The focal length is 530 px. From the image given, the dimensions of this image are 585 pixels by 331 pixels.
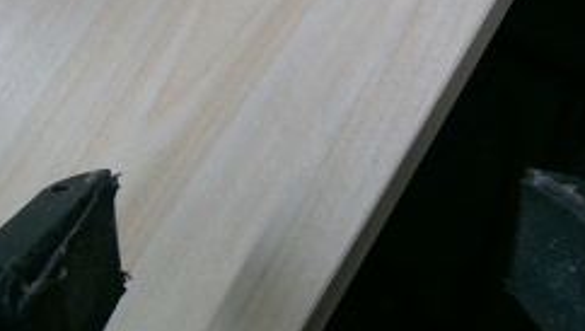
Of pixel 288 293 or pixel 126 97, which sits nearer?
pixel 288 293

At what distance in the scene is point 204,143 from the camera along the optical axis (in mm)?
138

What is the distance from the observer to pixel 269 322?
11.8 centimetres

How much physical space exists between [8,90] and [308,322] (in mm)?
122

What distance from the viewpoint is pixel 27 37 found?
6.73 inches

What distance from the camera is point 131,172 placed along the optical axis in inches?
5.58

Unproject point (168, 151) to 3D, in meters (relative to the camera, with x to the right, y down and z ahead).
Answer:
(-0.034, -0.004, 0.140)

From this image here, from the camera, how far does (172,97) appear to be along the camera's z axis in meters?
0.145

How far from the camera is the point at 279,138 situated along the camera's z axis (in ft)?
0.432

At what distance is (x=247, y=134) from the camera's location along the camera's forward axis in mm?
135

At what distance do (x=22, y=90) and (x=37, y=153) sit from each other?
2.5 centimetres

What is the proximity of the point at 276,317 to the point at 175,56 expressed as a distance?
3.11 inches

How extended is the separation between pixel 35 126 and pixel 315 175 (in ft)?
0.299

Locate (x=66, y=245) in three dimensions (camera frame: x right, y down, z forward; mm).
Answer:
(-32, 11, 73)

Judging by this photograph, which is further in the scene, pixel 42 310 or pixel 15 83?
pixel 15 83

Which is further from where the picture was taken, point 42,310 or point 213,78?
point 213,78

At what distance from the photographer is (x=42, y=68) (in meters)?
0.164

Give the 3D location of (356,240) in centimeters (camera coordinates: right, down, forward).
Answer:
(1.4, 1.7, 11.9)

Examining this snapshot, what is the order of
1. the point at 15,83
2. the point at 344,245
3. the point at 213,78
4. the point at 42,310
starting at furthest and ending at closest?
the point at 15,83, the point at 213,78, the point at 344,245, the point at 42,310

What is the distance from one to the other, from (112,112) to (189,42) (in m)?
0.030

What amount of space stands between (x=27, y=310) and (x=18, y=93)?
0.400ft

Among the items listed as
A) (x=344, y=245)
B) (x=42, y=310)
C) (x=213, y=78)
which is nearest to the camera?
(x=42, y=310)

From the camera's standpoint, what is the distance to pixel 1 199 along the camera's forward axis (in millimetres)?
152
